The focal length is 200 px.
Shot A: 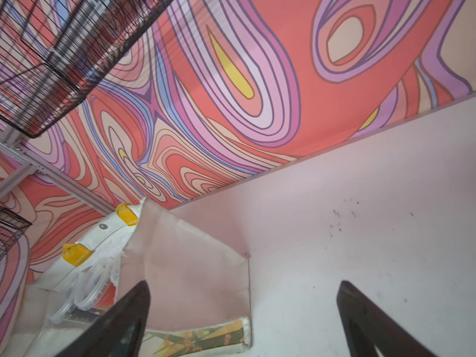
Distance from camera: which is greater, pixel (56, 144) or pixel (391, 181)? pixel (56, 144)
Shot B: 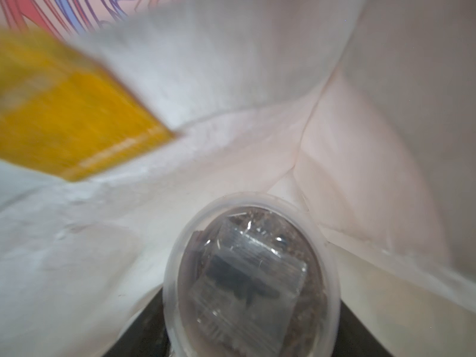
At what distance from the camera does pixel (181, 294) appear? 8.9 centimetres
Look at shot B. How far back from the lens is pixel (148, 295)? 18.1 centimetres
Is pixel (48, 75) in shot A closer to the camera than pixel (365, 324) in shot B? no
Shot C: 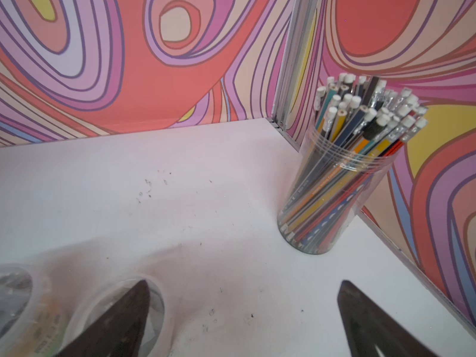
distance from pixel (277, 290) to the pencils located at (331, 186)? 12.6 centimetres
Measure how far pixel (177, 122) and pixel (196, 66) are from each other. 12.9 centimetres
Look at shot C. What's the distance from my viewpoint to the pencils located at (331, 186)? 20.0 centimetres
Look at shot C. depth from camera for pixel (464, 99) 23.3 centimetres
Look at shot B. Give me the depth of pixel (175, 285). 9.1 centimetres
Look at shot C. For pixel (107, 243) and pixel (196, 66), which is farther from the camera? pixel (196, 66)
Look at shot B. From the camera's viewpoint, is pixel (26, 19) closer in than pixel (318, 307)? no
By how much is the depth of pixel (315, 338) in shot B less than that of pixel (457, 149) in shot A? 22.7 centimetres
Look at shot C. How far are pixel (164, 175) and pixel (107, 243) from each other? 13.0 centimetres
